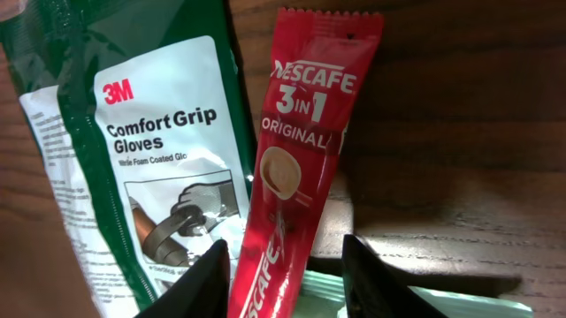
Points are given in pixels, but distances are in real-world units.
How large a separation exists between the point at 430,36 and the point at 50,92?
157mm

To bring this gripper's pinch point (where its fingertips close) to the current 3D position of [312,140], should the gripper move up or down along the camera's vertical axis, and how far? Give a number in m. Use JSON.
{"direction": "up", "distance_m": 0.039}

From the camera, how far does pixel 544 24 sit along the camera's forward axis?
0.068 metres

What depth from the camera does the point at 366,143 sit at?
9.3cm

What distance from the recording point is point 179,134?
10.6cm

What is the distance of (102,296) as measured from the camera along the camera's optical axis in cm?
16.4

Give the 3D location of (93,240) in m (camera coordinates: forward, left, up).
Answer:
(0.144, 0.095, -0.042)

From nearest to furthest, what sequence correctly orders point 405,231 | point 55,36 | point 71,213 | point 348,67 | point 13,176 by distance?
point 348,67
point 405,231
point 55,36
point 71,213
point 13,176

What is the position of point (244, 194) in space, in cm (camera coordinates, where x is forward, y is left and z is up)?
(10.7, 1.3, -1.4)

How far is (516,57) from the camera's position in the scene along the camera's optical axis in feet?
0.237

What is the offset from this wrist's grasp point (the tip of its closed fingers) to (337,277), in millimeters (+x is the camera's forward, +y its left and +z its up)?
(12, -22, -10)

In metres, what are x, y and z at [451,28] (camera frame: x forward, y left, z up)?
(0.076, -0.046, 0.034)

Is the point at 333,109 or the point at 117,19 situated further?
the point at 117,19

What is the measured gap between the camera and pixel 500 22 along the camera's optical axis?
0.071 metres

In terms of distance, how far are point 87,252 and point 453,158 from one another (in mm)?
175

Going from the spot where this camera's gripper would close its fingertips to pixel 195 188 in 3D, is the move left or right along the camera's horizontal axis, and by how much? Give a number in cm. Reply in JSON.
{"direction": "left", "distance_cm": 3.2}

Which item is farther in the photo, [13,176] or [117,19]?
[13,176]

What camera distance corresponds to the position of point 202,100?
102 mm

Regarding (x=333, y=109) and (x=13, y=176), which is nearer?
(x=333, y=109)

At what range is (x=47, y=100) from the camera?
5.27 inches

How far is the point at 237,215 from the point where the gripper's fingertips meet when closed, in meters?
0.025

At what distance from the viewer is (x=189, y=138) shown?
0.105 m

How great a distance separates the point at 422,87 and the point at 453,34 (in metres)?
0.015

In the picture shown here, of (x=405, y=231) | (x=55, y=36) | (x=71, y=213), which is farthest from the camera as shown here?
(x=71, y=213)

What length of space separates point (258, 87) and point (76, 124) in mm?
86

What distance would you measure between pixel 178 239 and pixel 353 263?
0.242ft
